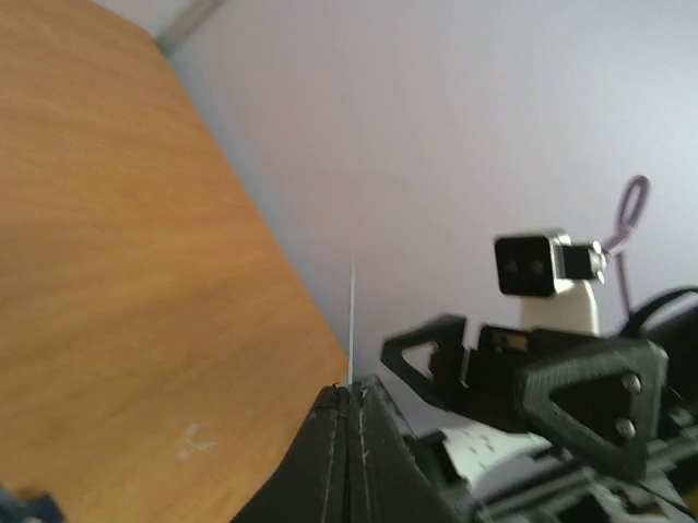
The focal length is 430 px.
In this picture, how far from the camera is the point at <137, 60>?
26.0 in
Please tell me the depth of the point at <63, 128> as seen from the camera.
17.4 in
Tell me whether the point at <307, 451> is closer to the camera than the point at <122, 139>. (yes/no)
Yes
What distance is there between the point at <122, 139> and the point at <137, 60>?
8.8 in
